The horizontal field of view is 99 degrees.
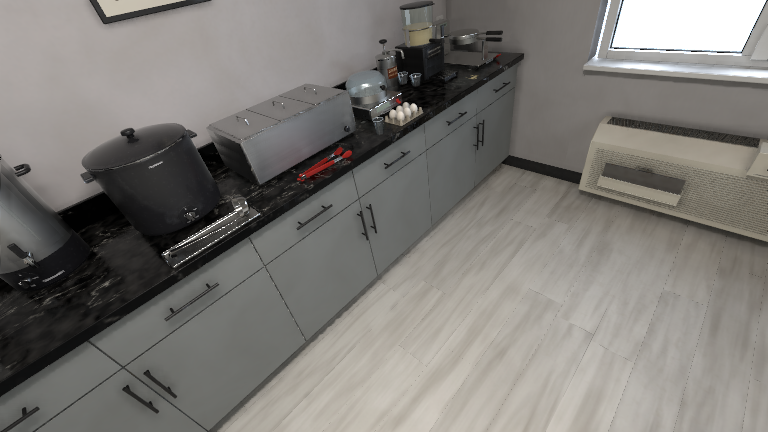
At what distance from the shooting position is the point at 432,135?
6.198 feet

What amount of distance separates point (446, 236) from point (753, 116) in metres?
1.718

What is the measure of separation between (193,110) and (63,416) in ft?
3.971

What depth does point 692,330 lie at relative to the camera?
157.1 cm

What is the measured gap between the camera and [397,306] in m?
1.923

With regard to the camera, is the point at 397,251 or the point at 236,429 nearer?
the point at 236,429

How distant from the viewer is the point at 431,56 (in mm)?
2091

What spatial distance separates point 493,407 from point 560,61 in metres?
2.101

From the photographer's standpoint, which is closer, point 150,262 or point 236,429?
point 150,262

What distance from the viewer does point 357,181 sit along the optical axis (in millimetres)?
1574

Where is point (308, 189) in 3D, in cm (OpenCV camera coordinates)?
(-30.6, -10.7, 134.1)

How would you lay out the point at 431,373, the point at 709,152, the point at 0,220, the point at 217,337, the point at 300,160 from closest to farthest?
the point at 0,220 → the point at 217,337 → the point at 300,160 → the point at 431,373 → the point at 709,152

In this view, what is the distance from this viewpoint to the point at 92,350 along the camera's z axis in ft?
3.272

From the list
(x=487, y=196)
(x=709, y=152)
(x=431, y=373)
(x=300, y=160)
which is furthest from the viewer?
(x=487, y=196)

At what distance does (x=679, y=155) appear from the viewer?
1833 millimetres

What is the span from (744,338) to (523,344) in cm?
96.7

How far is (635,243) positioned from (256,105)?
2.296 metres

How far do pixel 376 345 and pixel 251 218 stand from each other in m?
0.974

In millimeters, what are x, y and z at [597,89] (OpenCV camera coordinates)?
(1365, -809, 2113)

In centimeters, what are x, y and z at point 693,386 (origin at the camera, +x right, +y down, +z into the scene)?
(130.5, 71.9, 139.4)

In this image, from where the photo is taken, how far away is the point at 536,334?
5.478 feet

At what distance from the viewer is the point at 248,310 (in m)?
1.372

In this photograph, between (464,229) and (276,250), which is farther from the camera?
(464,229)
